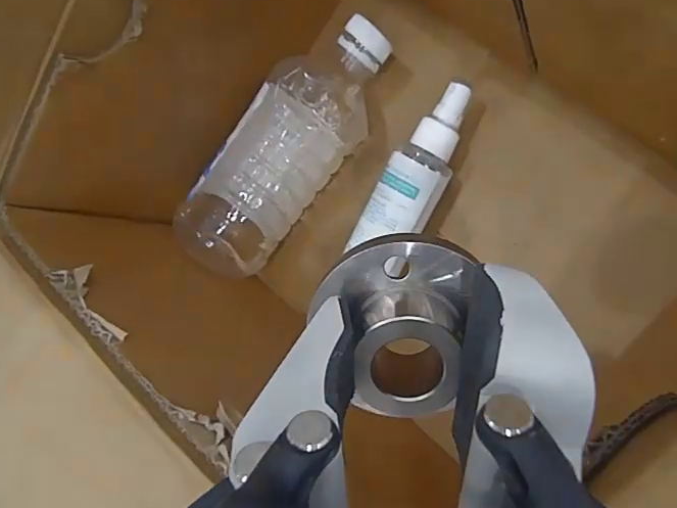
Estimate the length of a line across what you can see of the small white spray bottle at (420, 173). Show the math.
Physical size ≈ 3.8 cm
Opposite edges: (389, 158), (445, 186)
Size in the image = sqrt((445 - 389)^2 + (186 - 158)^2) = 63 px
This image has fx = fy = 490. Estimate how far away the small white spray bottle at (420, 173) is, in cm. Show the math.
Distance from the camera = focal length * physical size / size in the image = 490 * 3.8 / 63 = 29.6 cm
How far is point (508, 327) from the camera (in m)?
0.098
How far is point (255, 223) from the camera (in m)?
0.324
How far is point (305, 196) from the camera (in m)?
0.327
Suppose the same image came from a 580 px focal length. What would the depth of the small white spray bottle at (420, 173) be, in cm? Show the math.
Distance from the camera = focal length * physical size / size in the image = 580 * 3.8 / 63 = 35.0 cm
